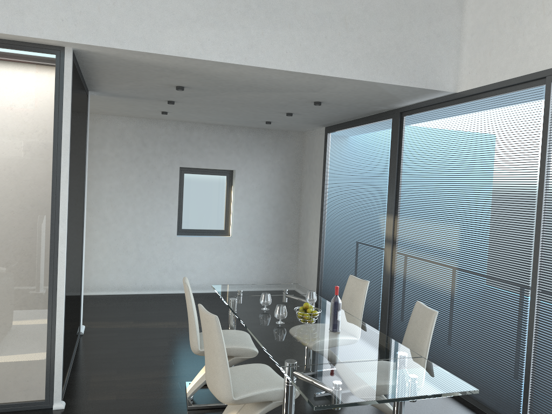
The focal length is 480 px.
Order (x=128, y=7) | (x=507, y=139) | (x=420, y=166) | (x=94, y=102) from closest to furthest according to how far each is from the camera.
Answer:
1. (x=128, y=7)
2. (x=507, y=139)
3. (x=420, y=166)
4. (x=94, y=102)

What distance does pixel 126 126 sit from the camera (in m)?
7.22

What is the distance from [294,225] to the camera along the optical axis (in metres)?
8.13

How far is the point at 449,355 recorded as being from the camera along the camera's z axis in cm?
436

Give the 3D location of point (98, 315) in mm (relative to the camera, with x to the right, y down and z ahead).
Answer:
(-2275, 1389, 6142)

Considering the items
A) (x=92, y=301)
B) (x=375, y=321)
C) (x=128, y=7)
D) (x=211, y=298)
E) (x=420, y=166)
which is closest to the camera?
(x=128, y=7)

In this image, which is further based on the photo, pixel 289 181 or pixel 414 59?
pixel 289 181

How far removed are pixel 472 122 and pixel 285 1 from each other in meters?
1.92

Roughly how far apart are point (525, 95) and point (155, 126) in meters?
5.28

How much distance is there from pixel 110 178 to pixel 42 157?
3.77 metres

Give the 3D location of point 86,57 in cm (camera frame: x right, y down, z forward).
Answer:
(-150, -118, 379)

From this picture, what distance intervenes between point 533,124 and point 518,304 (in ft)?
4.43

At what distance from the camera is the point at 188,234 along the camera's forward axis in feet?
25.6

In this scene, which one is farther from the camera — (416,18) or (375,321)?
(375,321)

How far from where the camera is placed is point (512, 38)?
12.4ft

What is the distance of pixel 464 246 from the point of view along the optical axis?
421 centimetres

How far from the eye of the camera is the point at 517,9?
3.74 m

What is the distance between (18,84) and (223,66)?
4.94 ft

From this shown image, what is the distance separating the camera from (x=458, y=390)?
2509 millimetres

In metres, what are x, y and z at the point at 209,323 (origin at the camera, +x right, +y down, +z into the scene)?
(-0.40, 0.71, 2.92)

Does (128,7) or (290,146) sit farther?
(290,146)

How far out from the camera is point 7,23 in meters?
3.25

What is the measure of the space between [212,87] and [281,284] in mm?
2125
